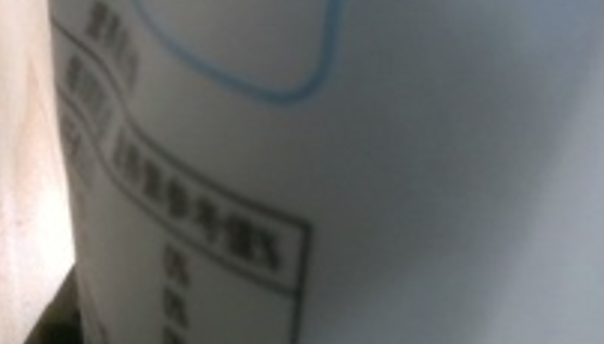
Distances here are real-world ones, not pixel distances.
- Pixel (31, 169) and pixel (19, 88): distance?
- 28mm
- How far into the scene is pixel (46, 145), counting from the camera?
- 219mm
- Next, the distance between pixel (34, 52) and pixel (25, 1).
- 20mm
